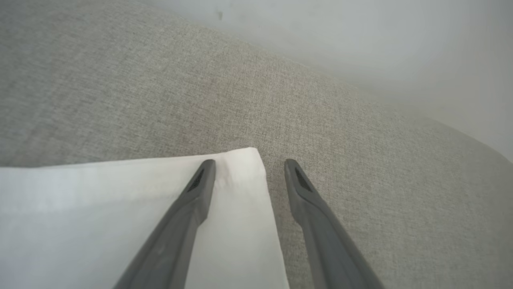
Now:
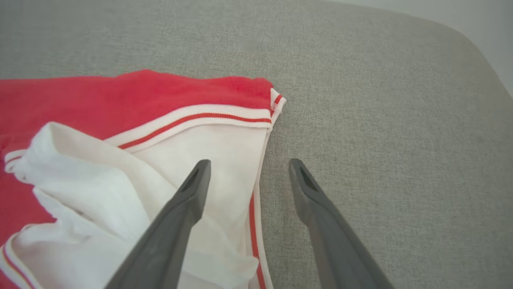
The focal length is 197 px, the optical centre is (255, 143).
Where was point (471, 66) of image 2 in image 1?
out of view
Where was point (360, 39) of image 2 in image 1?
[464, 271]
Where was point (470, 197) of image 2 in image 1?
out of view
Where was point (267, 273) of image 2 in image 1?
moved
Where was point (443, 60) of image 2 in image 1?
out of view
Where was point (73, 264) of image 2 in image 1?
out of view
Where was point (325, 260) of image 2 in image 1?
on the gripper
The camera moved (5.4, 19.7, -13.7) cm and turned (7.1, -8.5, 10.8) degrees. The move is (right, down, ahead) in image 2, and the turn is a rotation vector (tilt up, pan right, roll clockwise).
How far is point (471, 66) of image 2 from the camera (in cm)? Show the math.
Same point in image 1: out of view, so can't triangulate
Estimated depth ≈ 24.6 cm
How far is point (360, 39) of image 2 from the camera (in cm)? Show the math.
Same point in image 1: (464, 271)
Lens distortion: too large to triangulate
Estimated depth ≈ 23.0 cm
